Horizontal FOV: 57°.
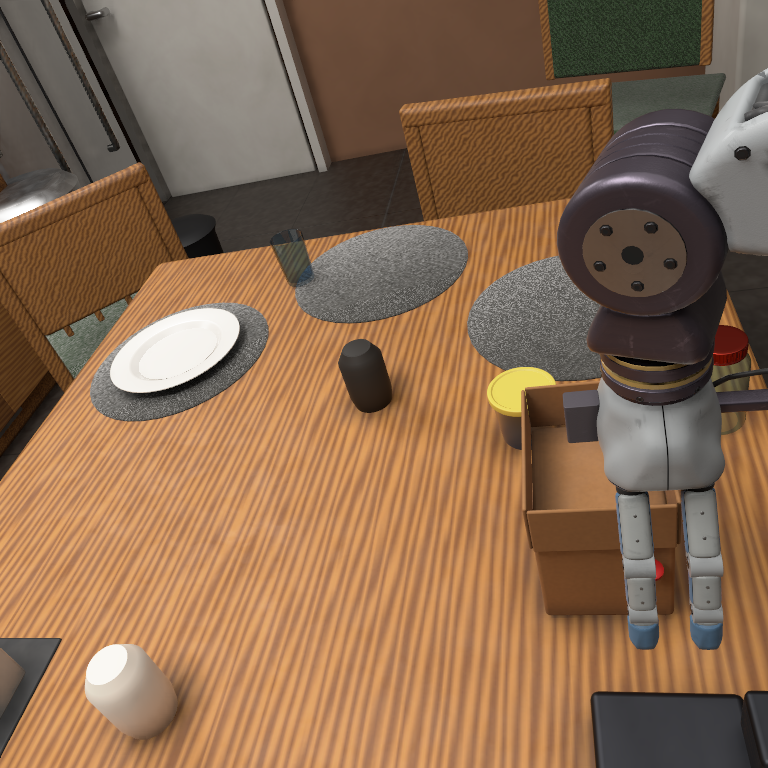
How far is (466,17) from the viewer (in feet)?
11.575

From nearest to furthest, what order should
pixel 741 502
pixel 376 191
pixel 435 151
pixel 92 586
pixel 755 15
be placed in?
pixel 741 502, pixel 92 586, pixel 435 151, pixel 755 15, pixel 376 191

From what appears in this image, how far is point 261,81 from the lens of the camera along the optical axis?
378.4 centimetres

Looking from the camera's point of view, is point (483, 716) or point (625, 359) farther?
point (483, 716)

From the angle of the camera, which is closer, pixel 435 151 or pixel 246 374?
pixel 246 374

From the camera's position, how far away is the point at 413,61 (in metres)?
3.701

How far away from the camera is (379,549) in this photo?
0.881 meters

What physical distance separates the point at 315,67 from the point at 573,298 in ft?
10.245

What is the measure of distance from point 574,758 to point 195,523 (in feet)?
1.919

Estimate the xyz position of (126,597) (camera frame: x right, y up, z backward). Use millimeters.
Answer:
(-339, -281, -923)

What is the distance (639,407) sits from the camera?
1.275 ft

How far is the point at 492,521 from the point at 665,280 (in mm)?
595

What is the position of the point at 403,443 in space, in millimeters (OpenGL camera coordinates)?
(28, -86, -1018)

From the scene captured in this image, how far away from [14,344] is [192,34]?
1991mm

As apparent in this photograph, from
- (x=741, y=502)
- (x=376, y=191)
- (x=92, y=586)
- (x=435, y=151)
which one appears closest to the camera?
(x=741, y=502)

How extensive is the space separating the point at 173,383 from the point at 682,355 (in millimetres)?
1042

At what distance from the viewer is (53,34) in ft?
10.555

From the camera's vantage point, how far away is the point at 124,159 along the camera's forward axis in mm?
3657

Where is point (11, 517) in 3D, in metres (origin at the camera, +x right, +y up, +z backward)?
(-0.588, -0.211, -1.108)

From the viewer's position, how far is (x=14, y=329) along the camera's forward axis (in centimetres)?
269.5

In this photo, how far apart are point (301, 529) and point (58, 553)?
0.374 m

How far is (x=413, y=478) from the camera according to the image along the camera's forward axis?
3.150 ft
